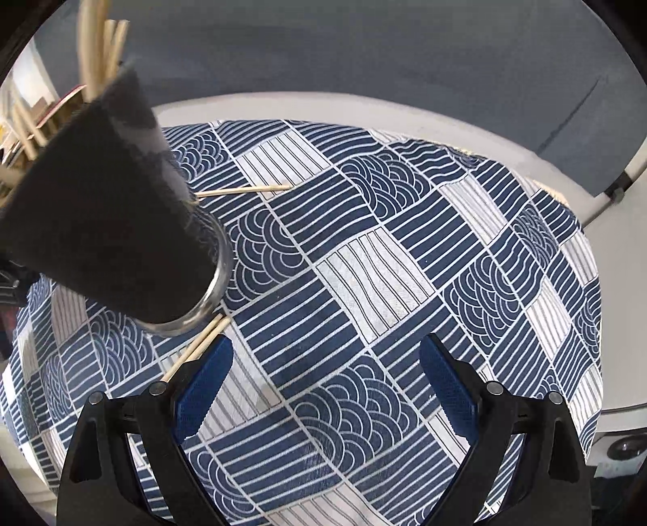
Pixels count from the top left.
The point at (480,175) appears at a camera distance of 242 millimetres.
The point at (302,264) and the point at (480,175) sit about 239 millimetres from each other.
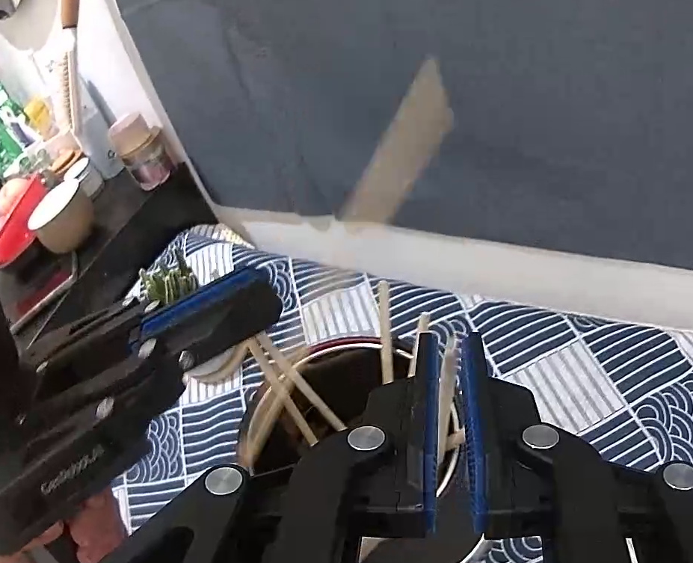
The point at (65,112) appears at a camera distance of 480 millimetres.
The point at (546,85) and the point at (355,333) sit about 277 millimetres from each other.
